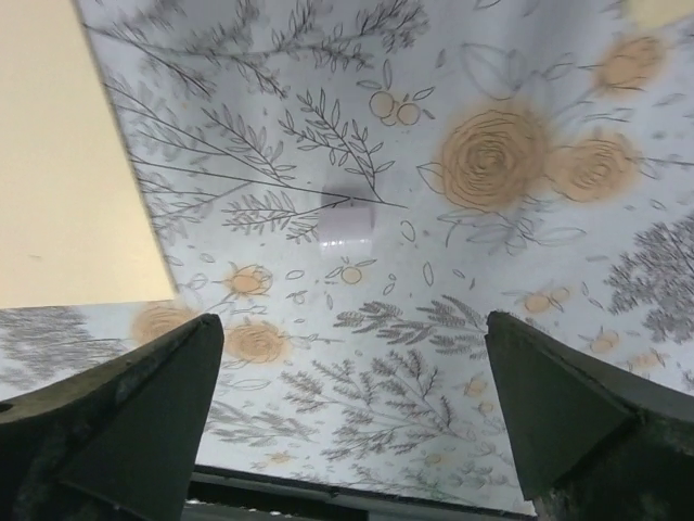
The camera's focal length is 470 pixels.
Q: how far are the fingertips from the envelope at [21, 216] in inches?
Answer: 6.0
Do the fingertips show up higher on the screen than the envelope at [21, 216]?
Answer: no
